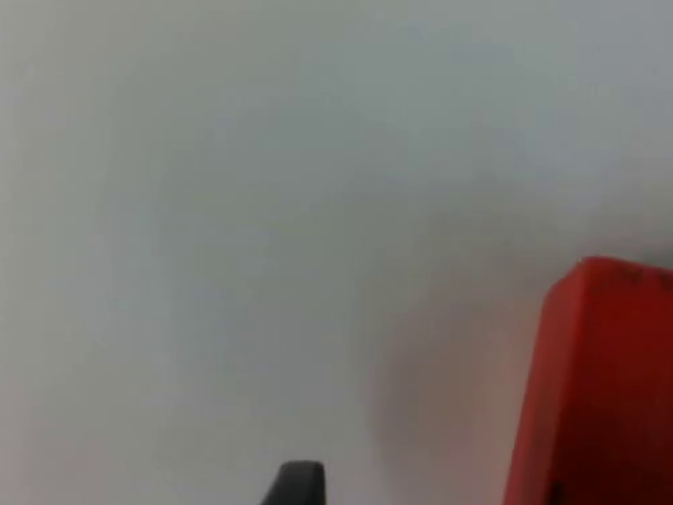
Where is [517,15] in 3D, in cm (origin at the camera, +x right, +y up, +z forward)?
(3.7, 4.9, 17.2)

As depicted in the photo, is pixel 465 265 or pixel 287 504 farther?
pixel 465 265

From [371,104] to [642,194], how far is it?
0.188ft

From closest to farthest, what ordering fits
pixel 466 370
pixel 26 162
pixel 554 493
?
pixel 554 493, pixel 466 370, pixel 26 162

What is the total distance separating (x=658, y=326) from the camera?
0.11m

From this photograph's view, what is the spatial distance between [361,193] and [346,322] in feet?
0.09

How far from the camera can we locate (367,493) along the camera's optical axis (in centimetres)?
15.8

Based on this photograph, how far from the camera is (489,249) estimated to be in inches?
6.44

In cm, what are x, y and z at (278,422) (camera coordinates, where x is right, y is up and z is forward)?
(-1.2, -3.4, 16.3)

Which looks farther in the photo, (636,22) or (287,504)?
(636,22)

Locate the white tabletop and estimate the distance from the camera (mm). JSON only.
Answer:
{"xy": [184, 198], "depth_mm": 175}

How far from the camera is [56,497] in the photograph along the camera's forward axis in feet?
0.55

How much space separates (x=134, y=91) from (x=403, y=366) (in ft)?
0.27

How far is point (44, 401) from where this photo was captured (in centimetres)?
17.1

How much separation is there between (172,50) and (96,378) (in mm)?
72

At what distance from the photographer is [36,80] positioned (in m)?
0.18

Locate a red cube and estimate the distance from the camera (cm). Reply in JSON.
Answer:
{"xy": [644, 440], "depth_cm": 10.8}

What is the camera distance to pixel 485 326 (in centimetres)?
16.1

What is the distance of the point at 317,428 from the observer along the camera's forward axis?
6.37 inches
